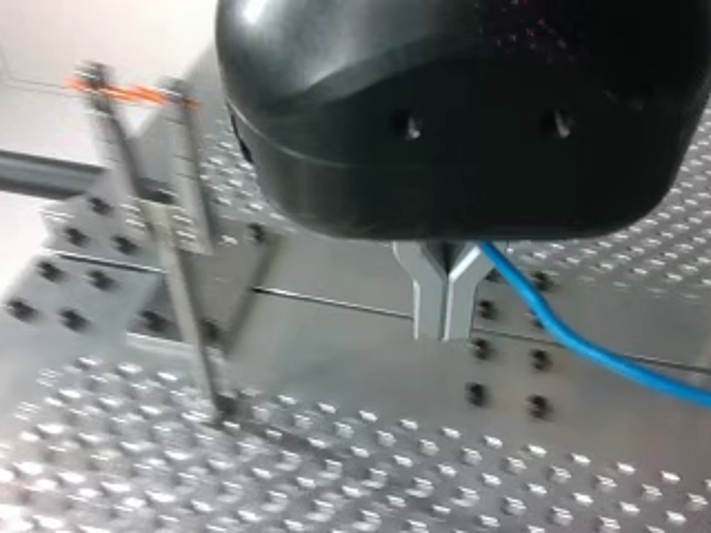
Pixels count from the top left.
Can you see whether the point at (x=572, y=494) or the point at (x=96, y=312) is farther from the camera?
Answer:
point at (x=96, y=312)
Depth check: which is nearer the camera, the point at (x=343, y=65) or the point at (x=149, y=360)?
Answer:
point at (x=343, y=65)
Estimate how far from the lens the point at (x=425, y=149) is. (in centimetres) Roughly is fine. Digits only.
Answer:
8
